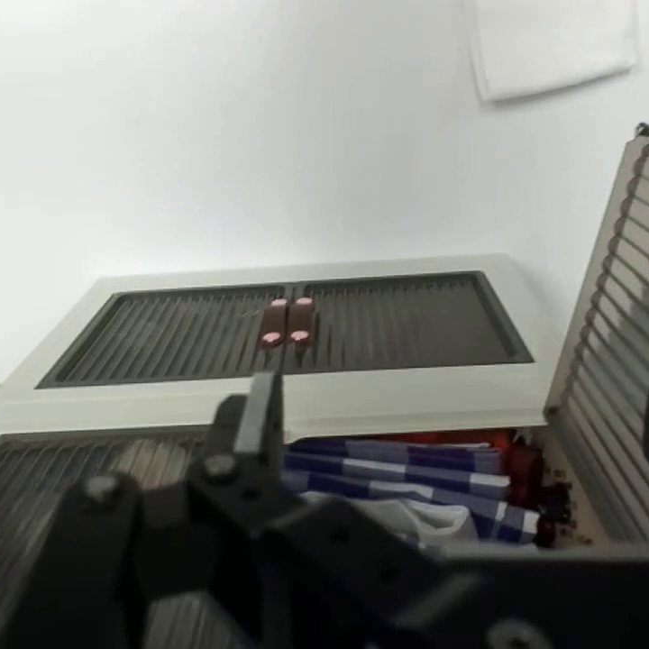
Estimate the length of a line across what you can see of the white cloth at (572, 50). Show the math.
Real span ≈ 15.9 cm
Edges: (472, 50), (636, 50)
Span in the image = 636 - 472 = 164 px
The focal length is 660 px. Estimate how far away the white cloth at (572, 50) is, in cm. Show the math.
Depth = focal length × real span / span in the image = 660 × 15.9 / 164 = 64.0 cm
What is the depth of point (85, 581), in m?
0.09
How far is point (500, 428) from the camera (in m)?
0.44
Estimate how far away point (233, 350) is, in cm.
59.0
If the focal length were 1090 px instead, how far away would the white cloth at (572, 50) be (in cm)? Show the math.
Depth = focal length × real span / span in the image = 1090 × 15.9 / 164 = 105.7 cm
